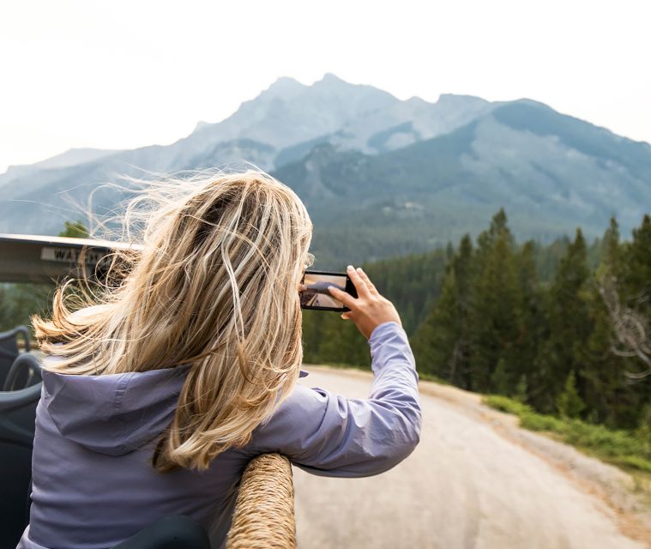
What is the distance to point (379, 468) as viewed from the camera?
1.17 meters

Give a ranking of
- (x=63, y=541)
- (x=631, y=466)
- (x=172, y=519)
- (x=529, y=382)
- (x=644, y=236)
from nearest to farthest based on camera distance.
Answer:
(x=172, y=519), (x=63, y=541), (x=631, y=466), (x=644, y=236), (x=529, y=382)

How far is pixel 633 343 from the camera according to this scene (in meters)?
21.1

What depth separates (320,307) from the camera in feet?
4.69

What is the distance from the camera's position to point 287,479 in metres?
1.06

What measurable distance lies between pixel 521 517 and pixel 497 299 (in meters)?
38.9

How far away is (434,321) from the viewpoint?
45312mm

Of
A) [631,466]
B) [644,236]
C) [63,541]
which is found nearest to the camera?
[63,541]

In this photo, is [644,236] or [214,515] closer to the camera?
[214,515]

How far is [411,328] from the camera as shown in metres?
71.2

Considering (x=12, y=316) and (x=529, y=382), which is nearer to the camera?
(x=12, y=316)

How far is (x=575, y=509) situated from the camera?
222 inches

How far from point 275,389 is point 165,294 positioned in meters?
0.27

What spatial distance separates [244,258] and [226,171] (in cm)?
45

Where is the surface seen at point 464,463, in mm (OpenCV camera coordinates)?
(1566, 2131, 6922)

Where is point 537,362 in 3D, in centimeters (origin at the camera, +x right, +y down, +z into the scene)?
(1481, 614, 4294)

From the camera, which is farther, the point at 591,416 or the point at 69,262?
the point at 591,416

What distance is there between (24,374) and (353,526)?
3.17m

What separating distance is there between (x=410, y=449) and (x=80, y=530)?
2.02ft

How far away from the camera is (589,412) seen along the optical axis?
38031mm

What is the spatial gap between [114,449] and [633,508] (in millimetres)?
6005

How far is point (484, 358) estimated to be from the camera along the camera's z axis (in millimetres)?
43469

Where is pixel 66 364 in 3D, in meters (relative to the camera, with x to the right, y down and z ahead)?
(-0.49, 0.17, 1.16)
